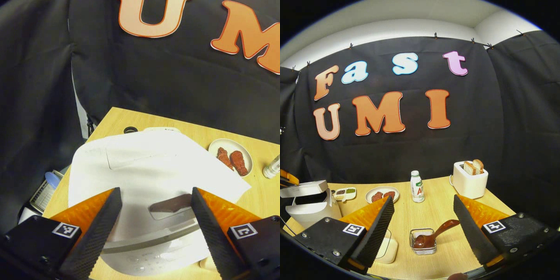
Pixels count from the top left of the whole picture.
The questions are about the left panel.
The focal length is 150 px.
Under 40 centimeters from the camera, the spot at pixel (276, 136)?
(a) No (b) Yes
(a) No
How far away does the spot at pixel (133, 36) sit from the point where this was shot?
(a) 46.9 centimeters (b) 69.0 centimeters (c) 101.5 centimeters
(a) 46.9 centimeters
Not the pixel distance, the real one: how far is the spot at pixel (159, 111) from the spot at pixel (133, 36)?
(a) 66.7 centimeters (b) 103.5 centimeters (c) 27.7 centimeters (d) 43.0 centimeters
(d) 43.0 centimeters
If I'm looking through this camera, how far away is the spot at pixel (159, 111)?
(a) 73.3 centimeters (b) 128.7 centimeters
(a) 73.3 centimeters
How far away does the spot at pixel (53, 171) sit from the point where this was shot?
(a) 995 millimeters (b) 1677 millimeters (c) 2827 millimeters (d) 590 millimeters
(a) 995 millimeters
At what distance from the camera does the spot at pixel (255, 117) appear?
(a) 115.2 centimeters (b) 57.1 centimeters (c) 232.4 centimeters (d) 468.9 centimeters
(b) 57.1 centimeters
